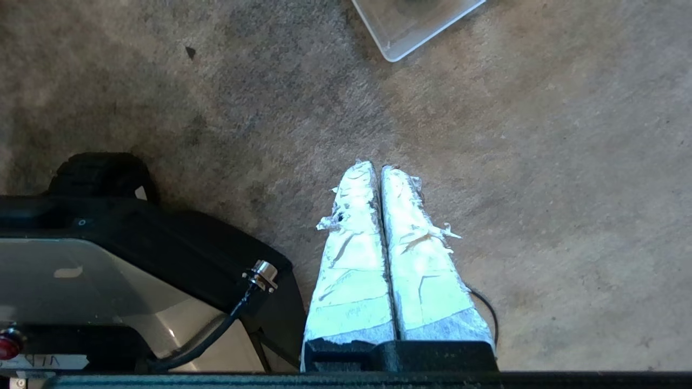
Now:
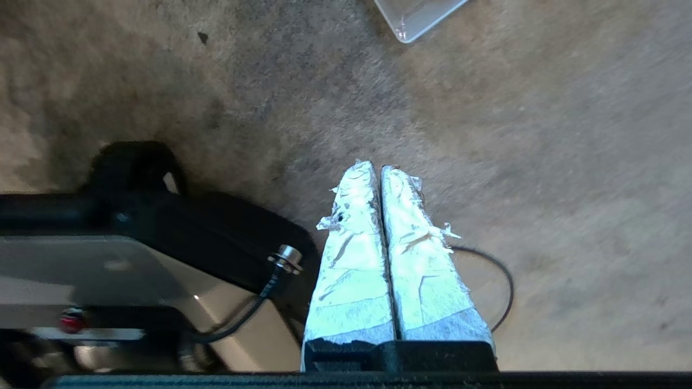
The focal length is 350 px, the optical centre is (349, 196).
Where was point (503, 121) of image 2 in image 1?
[485, 148]
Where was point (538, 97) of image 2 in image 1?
[518, 126]
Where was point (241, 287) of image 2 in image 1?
[210, 305]
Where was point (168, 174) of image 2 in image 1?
[141, 188]
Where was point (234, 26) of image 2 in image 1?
[223, 43]
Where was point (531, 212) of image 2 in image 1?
[514, 242]
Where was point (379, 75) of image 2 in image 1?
[365, 98]
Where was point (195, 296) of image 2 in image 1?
[157, 314]
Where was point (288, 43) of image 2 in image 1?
[276, 62]
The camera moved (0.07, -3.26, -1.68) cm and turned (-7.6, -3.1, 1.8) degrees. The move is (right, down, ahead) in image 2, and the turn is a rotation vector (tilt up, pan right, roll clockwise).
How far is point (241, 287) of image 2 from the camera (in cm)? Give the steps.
Same point in image 1: (210, 305)
Lens distortion: small
With the camera's turn undone = (210, 305) rotated by (7.6, 3.1, -1.8) degrees = (238, 258)
Disparity in y = 258 - 287 = -29 px
Pixels from centre = 258 - 196 = 62 px
Depth = (focal length × move down - pixels from centre × move ahead) / disparity = (350 × (-3.26) - 62 × (-1.68)) / (-29) = (-1141 - (-104.16)) / (-29) = -1036.84 / (-29) = 35.8 cm
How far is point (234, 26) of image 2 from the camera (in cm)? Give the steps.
Same point in image 1: (223, 43)
Lens distortion: small
With the camera's turn undone = (223, 43) rotated by (7.6, 3.1, -1.8) degrees = (230, -8)
Disparity in y = -8 - 26 = -34 px
Pixels from centre = -8 - 196 = -204 px
Depth = (focal length × move down - pixels from centre × move ahead) / disparity = (350 × (-3.26) - (-204) × (-1.68)) / (-34) = (-1141 - 342.72) / (-34) = -1483.72 / (-34) = 43.6 cm
